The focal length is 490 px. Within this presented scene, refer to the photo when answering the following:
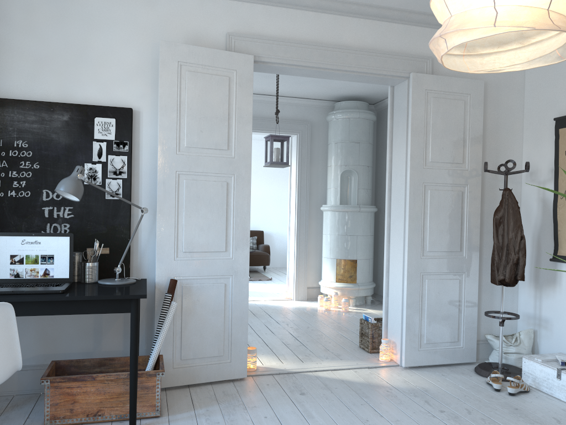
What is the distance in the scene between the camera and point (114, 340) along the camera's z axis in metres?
3.38

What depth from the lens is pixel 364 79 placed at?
3.98 metres

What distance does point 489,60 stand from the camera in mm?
1280

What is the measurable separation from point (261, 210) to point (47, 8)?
777 centimetres

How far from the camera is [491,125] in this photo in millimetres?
4159

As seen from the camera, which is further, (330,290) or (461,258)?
(330,290)

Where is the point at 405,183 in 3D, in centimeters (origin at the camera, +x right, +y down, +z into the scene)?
(99, -31, 396)

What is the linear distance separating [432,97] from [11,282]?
326 cm

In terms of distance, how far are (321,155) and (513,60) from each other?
574 centimetres

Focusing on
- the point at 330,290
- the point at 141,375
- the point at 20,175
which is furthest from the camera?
the point at 330,290

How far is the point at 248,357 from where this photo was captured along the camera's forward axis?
12.2ft

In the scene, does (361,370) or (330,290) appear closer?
(361,370)

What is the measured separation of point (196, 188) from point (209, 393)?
1.38 m

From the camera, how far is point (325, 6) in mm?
3670

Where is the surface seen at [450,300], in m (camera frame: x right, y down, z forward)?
(1.37, 0.64, 3.99)

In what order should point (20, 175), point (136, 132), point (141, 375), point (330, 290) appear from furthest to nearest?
point (330, 290), point (136, 132), point (20, 175), point (141, 375)

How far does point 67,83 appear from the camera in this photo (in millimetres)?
3264

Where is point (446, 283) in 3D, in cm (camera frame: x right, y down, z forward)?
(133, 50, 398)

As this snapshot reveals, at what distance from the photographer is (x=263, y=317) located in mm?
5719

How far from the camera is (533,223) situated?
4.12 m

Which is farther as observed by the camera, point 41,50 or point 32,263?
point 41,50

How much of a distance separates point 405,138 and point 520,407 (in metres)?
2.10

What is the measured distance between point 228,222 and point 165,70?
3.64 feet
